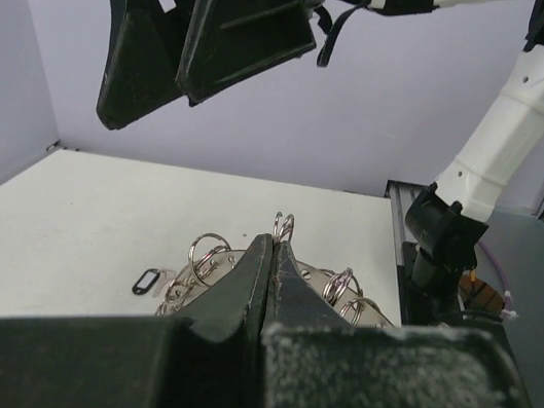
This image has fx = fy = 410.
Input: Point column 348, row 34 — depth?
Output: 68.9 cm
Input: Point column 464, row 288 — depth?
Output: 56.4 cm
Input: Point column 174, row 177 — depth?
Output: 79.4 cm
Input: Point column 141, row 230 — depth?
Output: 64.6 cm
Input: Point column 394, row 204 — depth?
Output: 75.9 cm
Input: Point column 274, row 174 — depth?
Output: 86.0 cm
